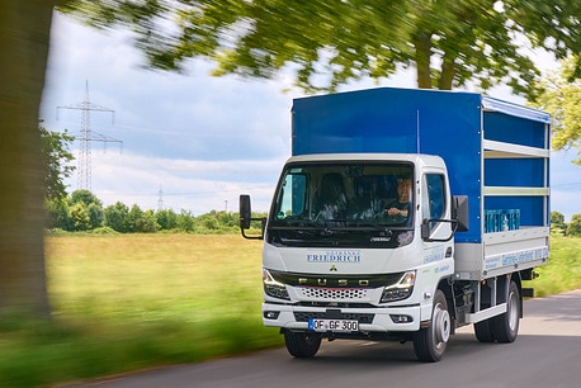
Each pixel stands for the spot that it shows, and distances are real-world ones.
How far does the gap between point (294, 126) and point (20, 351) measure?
193 inches

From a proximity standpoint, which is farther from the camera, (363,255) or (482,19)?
(482,19)

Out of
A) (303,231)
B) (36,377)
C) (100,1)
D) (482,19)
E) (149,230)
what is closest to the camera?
(36,377)

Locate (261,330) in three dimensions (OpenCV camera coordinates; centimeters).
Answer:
(-37, 178, 1295)

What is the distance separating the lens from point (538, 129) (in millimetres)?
15250

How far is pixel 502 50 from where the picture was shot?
63.3 ft

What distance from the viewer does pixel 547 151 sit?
606 inches

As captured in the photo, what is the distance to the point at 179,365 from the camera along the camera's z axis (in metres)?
11.0

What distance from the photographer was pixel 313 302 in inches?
433

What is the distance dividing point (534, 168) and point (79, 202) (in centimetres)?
5796

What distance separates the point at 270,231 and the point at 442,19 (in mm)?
3176

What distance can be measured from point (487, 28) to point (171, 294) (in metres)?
7.64

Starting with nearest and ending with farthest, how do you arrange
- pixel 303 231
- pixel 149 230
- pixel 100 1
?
pixel 303 231, pixel 100 1, pixel 149 230

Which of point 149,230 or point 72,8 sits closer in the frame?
point 72,8

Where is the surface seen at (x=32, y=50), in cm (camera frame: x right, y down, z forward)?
(-298, -166, 1152)

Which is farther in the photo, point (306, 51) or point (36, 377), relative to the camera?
point (306, 51)

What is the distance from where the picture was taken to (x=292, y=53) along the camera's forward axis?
14.9m

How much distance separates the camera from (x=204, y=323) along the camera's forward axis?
12488mm

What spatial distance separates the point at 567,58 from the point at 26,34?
40.0ft

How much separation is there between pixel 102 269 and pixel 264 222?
1532 cm

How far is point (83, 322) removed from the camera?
1144 cm

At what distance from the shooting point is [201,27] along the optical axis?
1449cm

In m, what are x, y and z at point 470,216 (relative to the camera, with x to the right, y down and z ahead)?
(2.25, 0.28, 12.26)
